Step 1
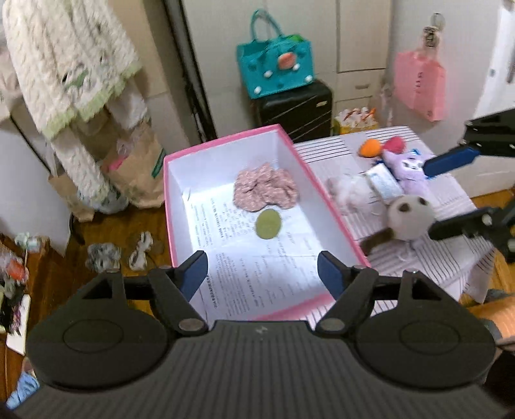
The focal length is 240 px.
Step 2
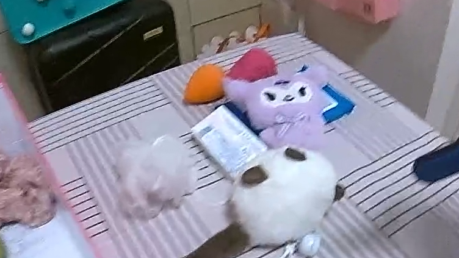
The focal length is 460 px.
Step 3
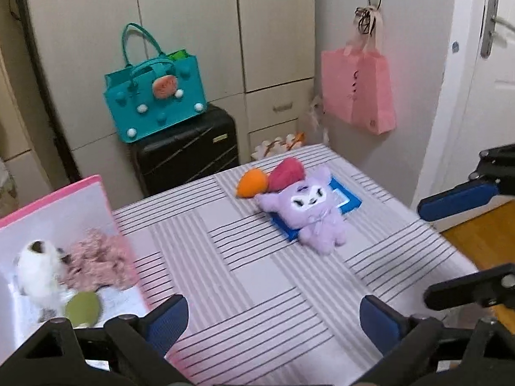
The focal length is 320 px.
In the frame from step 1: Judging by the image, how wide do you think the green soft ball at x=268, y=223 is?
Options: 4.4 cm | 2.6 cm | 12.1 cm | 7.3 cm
4.4 cm
